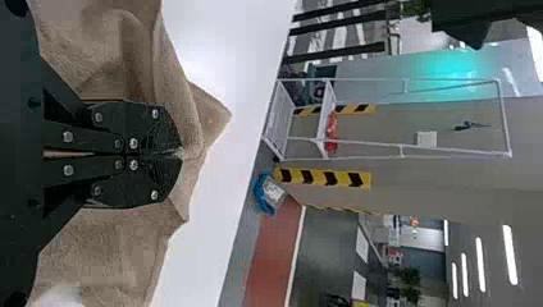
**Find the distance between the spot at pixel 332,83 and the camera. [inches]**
About 93.9 inches

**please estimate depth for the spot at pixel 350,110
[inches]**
About 91.8 inches

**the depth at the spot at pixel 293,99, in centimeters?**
About 260.3 centimeters

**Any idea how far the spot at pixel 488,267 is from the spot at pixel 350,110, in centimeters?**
About 625.8 centimeters

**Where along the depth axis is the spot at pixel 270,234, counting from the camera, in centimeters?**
About 237.5 centimeters

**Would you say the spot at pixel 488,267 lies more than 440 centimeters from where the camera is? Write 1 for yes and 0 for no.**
1

